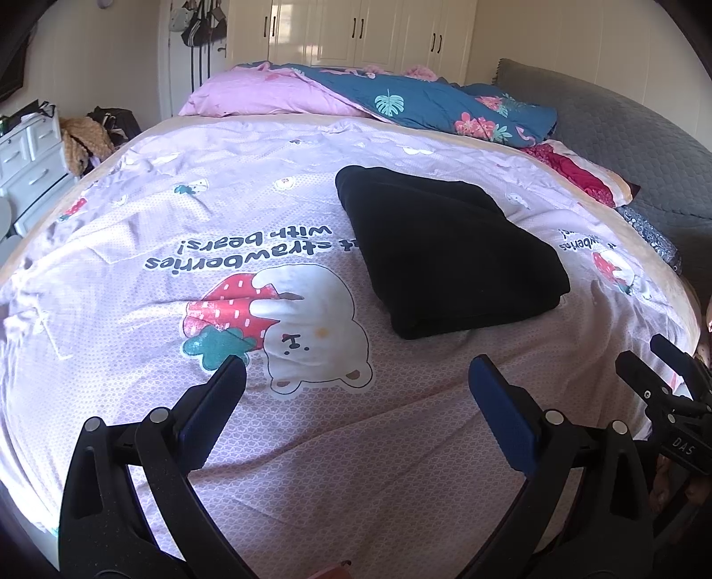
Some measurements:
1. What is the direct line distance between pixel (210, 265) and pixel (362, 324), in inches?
6.5
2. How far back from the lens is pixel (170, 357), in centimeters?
16.7
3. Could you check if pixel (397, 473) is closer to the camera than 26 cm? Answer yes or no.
yes
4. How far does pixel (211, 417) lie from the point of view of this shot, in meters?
0.074
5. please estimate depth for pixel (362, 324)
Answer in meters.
0.219
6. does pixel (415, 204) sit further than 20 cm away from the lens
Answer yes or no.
yes
